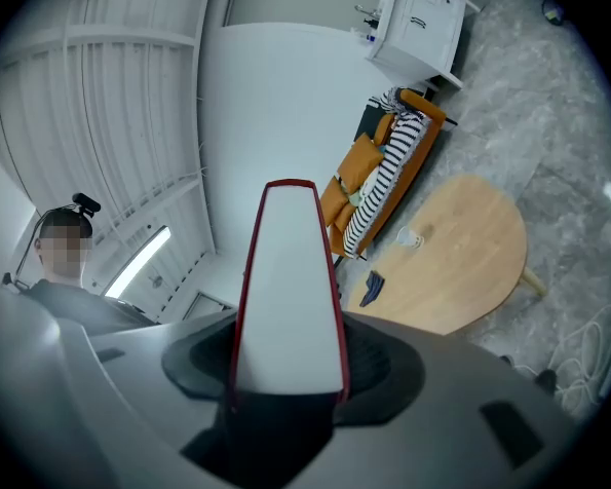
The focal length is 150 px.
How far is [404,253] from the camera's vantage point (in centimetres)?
64.6

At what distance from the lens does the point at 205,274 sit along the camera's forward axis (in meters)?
2.987

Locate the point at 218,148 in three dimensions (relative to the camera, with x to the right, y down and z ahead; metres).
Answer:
(-1.219, -1.364, 1.785)

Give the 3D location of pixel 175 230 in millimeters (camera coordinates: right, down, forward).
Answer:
(-2152, -220, 2079)

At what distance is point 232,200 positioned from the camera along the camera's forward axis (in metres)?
2.388

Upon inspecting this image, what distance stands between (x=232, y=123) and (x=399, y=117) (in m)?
1.872

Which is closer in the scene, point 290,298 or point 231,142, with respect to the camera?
point 290,298

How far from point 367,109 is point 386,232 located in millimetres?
1319

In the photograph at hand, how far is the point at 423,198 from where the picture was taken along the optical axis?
1143mm

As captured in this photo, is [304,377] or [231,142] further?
[231,142]

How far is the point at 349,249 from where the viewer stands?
1.725 m

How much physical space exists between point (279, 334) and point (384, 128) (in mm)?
1754

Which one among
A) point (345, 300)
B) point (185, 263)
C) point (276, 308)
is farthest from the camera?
point (185, 263)

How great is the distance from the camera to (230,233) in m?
2.961

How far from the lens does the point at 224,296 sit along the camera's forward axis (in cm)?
283.7

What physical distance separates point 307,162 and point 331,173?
1.065 ft

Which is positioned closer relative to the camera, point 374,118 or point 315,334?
point 315,334

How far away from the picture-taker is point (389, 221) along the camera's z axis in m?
1.624

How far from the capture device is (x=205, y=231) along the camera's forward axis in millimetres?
2817

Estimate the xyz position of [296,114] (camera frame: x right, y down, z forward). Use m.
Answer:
(-0.082, -1.452, 1.426)

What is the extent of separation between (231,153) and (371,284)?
2264mm

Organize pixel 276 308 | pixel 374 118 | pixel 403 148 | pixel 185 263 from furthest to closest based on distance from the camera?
pixel 185 263
pixel 374 118
pixel 403 148
pixel 276 308

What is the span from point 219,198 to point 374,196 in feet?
7.857
